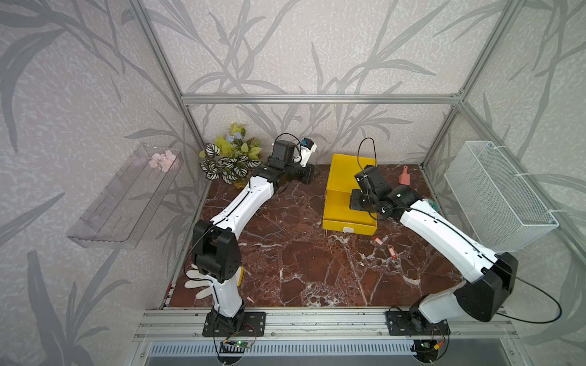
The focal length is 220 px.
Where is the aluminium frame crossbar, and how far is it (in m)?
(187, 100), 0.952 m
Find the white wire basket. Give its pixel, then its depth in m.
(519, 219), 0.589 m
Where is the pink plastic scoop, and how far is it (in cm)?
(404, 178), 115.1 cm
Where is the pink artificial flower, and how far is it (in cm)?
(164, 161), 78.2 cm
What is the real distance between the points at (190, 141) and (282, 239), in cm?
64.8
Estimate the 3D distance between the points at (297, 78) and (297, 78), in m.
0.003
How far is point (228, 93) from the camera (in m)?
0.95
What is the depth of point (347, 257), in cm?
90.0
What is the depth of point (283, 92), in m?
0.96
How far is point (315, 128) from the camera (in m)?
1.11
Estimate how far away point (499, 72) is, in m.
0.80
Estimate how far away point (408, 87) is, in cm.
95.2
